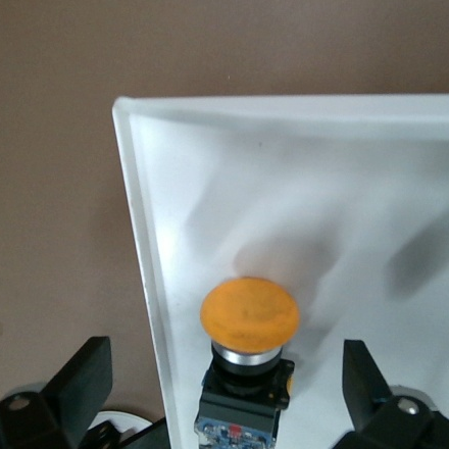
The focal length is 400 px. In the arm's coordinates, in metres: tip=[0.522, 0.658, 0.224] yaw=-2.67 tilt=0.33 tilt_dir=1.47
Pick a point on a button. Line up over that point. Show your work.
Button: at (249, 312)
Going straight down, the gripper lands at: (231, 346)
Error right in the image ~ 0.006 m
Error up in the image ~ 0.010 m
Image right, in the arm's axes = (cos(yaw), sin(yaw)) = (cos(-2.67), sin(-2.67)) = (-0.891, -0.454)
Image up, in the arm's axes = (-sin(yaw), cos(yaw)) = (0.454, -0.891)
Move = error right * image right + error up * image up = 0.006 * (-0.891, -0.454) + 0.010 * (0.454, -0.891) = (-0.001, -0.012) m
New position = tip + move = (0.522, 0.658) + (-0.001, -0.012) = (0.521, 0.646) m
Distance to move = sqrt((-0.001)**2 + (-0.012)**2) = 0.012 m
Lined up already (within 0.02 m)? 0.012 < 0.02, so yes
